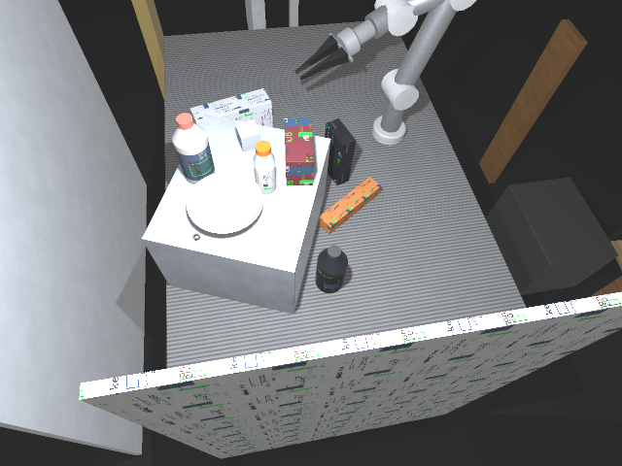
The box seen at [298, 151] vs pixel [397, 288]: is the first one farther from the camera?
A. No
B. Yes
A
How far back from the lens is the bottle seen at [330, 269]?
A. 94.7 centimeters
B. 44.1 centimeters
A
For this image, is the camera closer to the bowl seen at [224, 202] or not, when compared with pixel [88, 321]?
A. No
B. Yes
B
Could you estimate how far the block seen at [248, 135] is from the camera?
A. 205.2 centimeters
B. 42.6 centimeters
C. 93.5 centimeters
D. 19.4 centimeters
C
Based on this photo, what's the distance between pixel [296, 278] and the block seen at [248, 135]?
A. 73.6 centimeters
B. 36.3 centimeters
B
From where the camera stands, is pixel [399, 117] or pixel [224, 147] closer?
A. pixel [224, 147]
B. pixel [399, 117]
A
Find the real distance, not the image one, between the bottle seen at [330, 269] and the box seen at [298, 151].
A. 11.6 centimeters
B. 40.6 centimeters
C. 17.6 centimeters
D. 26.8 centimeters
D
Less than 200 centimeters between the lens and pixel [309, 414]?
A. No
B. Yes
B
